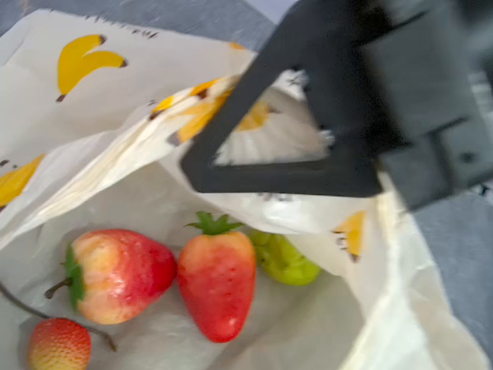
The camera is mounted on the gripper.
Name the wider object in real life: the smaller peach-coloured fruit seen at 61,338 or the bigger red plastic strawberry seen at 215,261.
the bigger red plastic strawberry
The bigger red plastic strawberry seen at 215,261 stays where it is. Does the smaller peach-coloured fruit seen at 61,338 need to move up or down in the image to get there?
up
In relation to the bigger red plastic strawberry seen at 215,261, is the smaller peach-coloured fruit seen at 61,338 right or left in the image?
left
